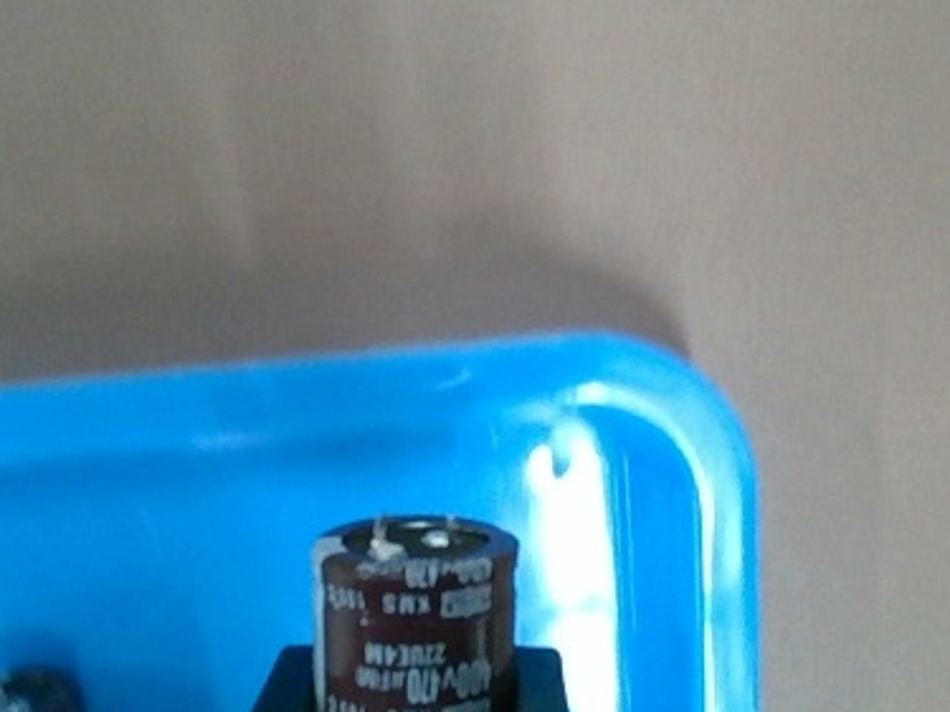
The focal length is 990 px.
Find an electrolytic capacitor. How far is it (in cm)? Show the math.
Position in the image: (411, 703)
Edge pixels: (317, 704), (515, 704)
Size in the image = 515 - 317 = 198 px
Physical size ≈ 2.7 cm
Depth = focal length * physical size / size in the image = 990 * 2.7 / 198 = 13.5 cm
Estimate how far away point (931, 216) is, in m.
0.22
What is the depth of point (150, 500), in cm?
22.3
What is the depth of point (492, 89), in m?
0.21
